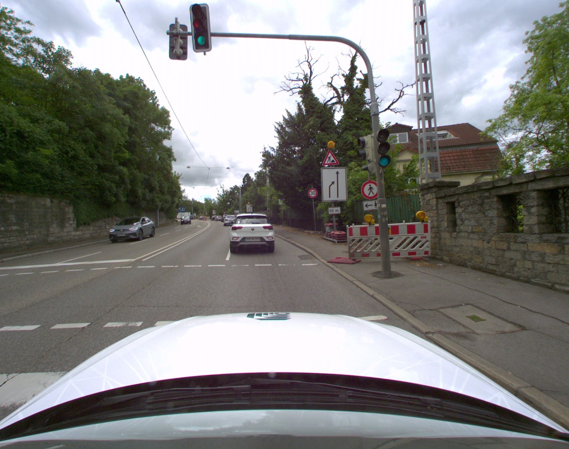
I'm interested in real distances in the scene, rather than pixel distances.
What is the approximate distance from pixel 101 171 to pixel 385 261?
21.5 m

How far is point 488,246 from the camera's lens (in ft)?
18.8

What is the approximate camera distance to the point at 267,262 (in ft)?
26.6

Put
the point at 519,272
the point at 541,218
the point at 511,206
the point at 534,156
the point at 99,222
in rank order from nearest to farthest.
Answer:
the point at 541,218, the point at 519,272, the point at 511,206, the point at 534,156, the point at 99,222

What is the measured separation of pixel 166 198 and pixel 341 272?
114ft

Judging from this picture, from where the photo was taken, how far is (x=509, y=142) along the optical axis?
13.2m

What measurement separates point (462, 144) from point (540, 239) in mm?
21722

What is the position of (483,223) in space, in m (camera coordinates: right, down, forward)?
(4.10, -0.03, 5.83)

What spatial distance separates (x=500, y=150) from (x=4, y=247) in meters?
17.1

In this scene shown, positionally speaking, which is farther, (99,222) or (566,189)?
(99,222)

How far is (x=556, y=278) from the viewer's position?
451cm

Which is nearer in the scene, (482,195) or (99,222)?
(482,195)

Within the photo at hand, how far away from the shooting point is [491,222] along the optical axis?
562cm

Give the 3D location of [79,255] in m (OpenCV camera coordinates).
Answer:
(-8.76, 1.30, 10.59)

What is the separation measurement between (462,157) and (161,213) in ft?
126

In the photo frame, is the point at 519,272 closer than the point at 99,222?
Yes

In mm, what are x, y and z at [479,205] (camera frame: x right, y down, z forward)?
(4086, -422, 5908)

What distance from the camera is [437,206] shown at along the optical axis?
715 centimetres

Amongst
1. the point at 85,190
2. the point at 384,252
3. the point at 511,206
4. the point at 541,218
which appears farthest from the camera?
the point at 85,190

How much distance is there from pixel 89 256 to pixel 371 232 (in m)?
10.5

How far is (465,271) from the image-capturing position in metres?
5.87

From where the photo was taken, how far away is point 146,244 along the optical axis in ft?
44.6

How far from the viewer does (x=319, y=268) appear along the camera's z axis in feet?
24.0
